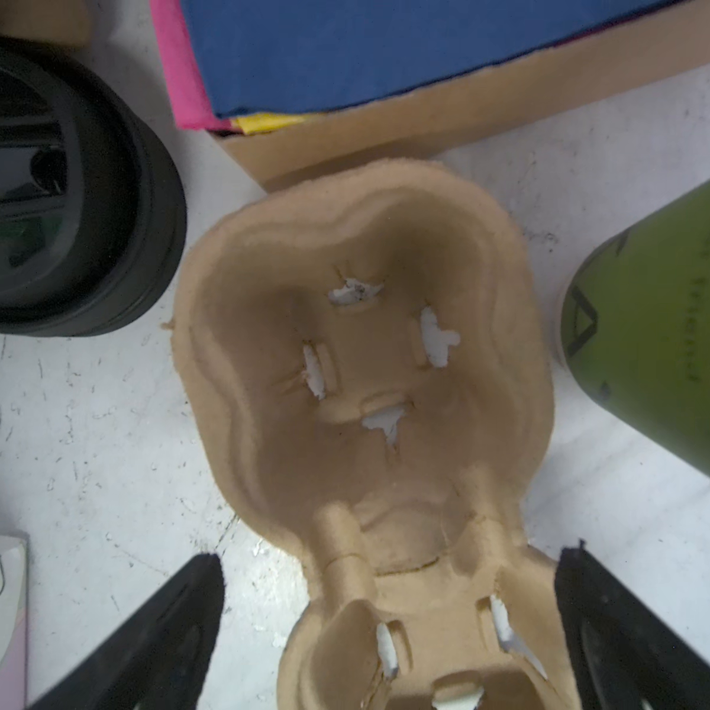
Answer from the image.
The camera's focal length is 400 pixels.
From the wrist cam's point of view, where is the cardboard box @ column 694, row 33 relative to the gripper's aim, horizontally and vertically?
=> Right: 9.3 cm, up: 11.4 cm
Determine the axial distance between the fingertips and the cardboard box @ column 694, row 33.
=> 8.7 cm
